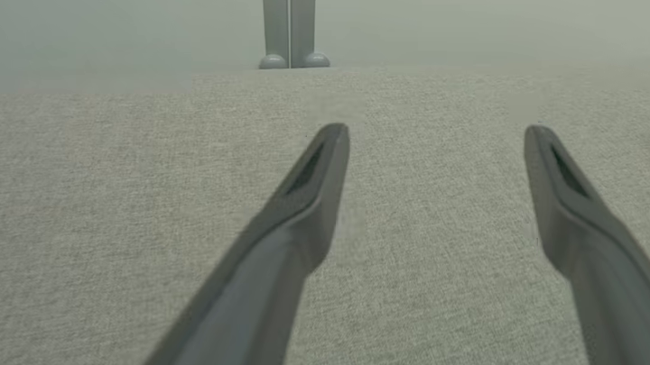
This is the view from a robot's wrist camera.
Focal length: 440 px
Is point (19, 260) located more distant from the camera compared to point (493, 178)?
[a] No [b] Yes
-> a
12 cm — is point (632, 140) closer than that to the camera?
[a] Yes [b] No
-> b
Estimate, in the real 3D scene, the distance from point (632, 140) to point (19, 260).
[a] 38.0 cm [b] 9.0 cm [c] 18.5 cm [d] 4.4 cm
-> a
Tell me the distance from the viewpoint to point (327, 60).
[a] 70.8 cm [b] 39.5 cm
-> a
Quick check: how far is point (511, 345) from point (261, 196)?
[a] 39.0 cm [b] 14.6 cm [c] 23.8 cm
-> b
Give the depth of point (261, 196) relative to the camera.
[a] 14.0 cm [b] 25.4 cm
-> b
